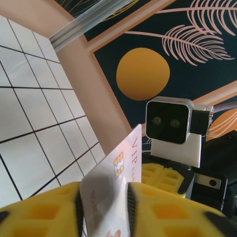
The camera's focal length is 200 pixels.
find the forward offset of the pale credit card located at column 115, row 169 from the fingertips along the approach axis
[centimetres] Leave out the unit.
1.3
